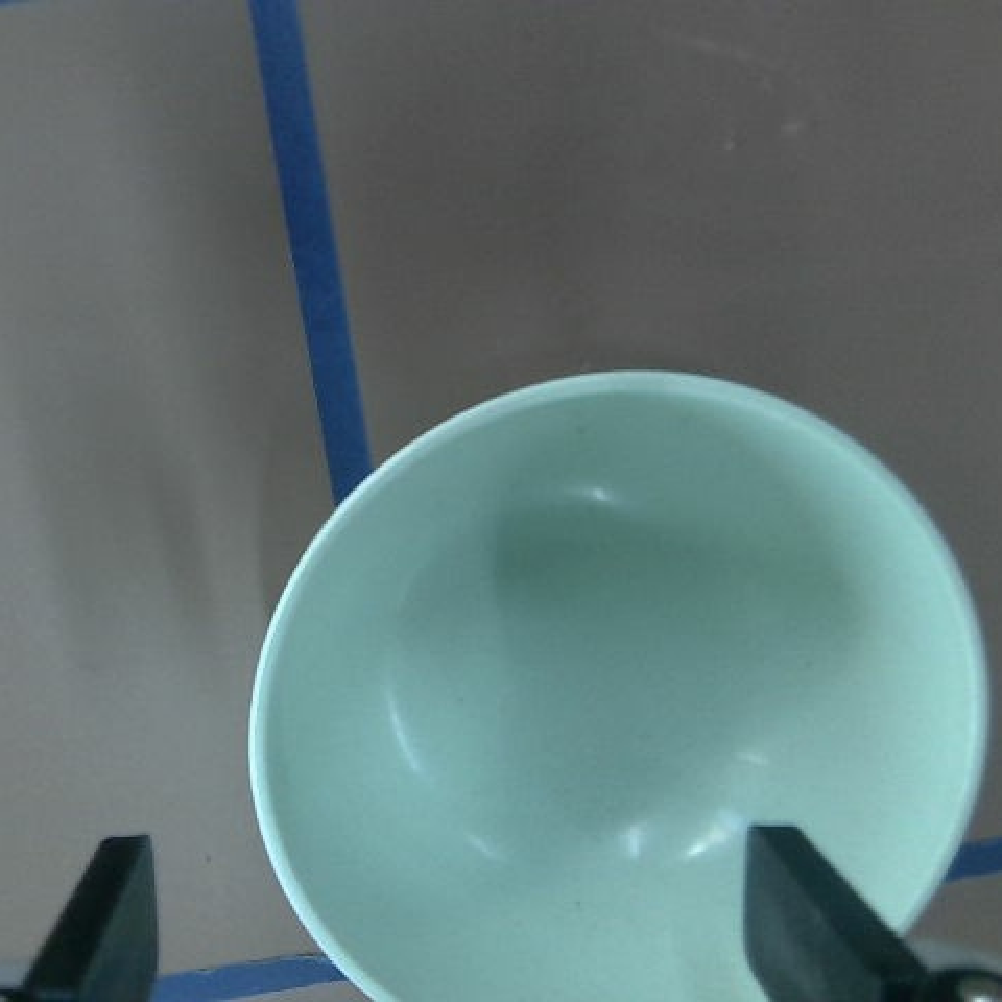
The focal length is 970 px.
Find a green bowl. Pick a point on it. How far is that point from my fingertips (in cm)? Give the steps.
Where the fingertips would meet: pixel (443, 852), depth ≈ 16.0 cm
Green bowl: pixel (635, 616), depth ≈ 21.6 cm
Ahead = object depth − fingertip depth = 21.6 − 16.0 = 5.6 cm
Right of the fingertips ≈ 4.7 cm
Down from the fingertips ≈ -3.2 cm
Total distance = √(ahead² + right² + down²) = √(5.6² + 4.7² + (-3.2)²) = 8.0 cm
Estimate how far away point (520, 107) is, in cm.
19.8
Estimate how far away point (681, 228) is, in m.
0.20
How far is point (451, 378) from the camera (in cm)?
20.7
